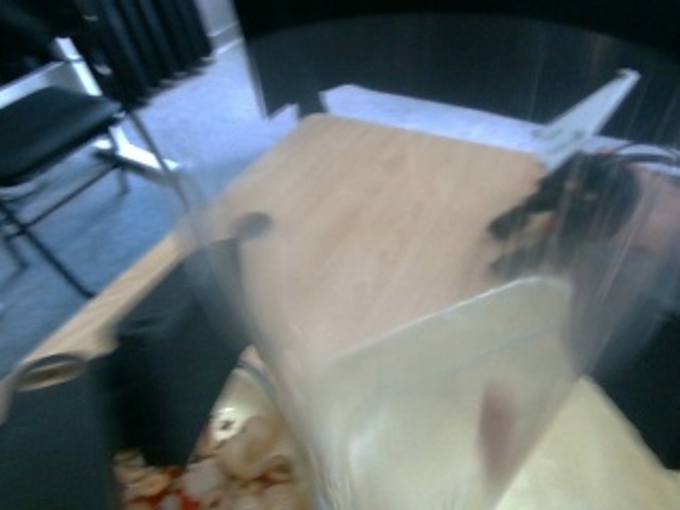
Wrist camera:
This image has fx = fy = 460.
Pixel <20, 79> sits 1.66 metres from the camera.
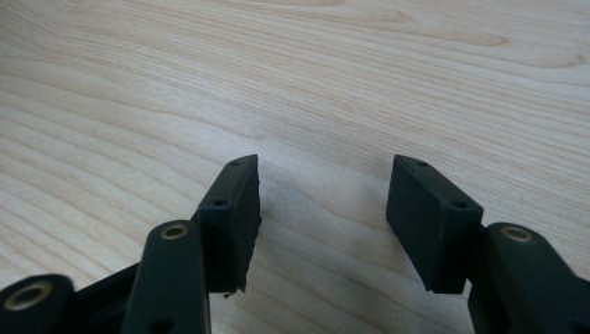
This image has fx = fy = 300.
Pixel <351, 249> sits 0.11 metres from the camera.
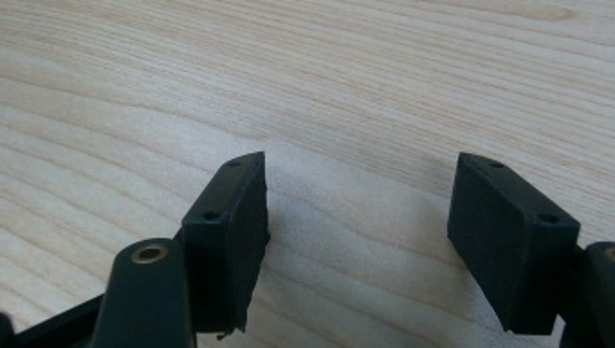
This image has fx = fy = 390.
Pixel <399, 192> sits 0.11 metres from the camera.
